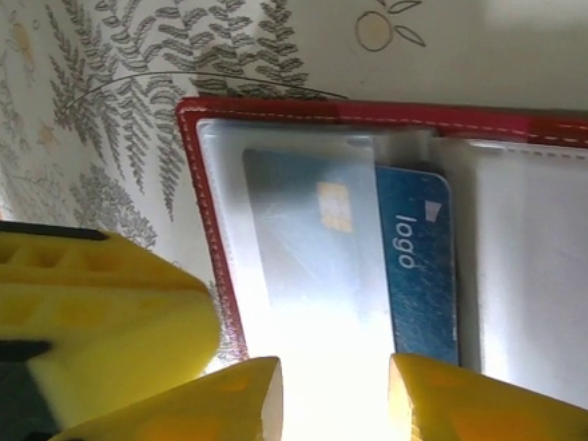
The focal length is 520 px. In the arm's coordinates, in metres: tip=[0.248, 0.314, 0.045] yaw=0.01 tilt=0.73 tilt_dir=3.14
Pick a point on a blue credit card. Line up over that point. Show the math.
Blue credit card: pixel (413, 195)
Going straight down, the gripper lands at: (411, 314)
Offset right in the picture ≈ -0.001 m
Offset up in the picture ≈ 0.028 m
Picture right, in the arm's axes = (cos(yaw), sin(yaw)) = (cos(0.01), sin(0.01)) = (1.000, 0.010)
Picture up, in the arm's axes = (-sin(yaw), cos(yaw)) = (-0.010, 1.000)
Move = offset right × picture right + offset up × picture up = -0.001 × (1.000, 0.010) + 0.028 × (-0.010, 1.000) = (-0.001, 0.028) m
Goal = tip + move = (0.248, 0.314) + (-0.001, 0.028) = (0.247, 0.342) m
Length of the move = √((-0.001)² + 0.028²) = 0.028 m
Lined up before the move (within 0.02 m)? 0.028 ≥ 0.02, so no
